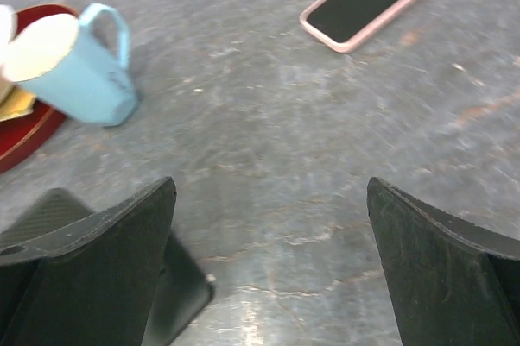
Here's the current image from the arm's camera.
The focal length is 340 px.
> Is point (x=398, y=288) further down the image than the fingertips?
yes
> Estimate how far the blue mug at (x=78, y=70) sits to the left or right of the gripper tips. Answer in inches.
left 7.1 in
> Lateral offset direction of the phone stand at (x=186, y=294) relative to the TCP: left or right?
left
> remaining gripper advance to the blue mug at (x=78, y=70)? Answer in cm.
17.4 cm
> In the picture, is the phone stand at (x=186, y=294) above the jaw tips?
no
